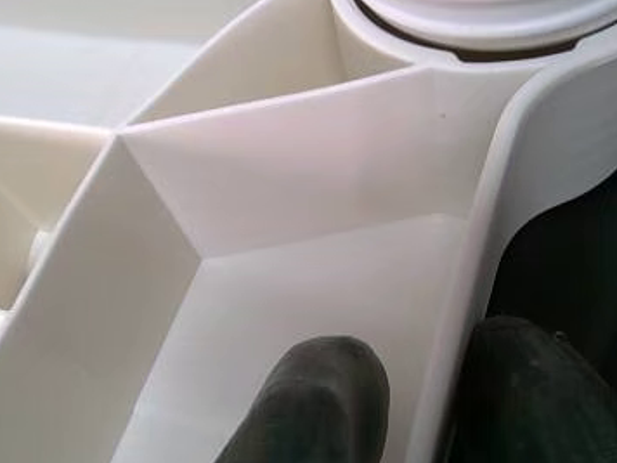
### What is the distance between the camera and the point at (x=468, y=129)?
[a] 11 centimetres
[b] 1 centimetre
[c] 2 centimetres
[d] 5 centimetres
a

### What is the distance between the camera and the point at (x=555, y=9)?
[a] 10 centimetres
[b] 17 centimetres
a

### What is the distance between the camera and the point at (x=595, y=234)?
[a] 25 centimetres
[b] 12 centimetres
b

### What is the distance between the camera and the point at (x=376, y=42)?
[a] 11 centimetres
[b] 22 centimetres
a

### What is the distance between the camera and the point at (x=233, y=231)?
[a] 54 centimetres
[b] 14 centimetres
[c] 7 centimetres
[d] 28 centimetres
b

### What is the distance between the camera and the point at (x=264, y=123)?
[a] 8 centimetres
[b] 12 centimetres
b

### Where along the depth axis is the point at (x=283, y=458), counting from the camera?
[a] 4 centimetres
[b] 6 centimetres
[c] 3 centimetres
b

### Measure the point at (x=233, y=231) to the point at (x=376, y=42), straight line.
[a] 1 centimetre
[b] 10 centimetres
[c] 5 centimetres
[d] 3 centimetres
c

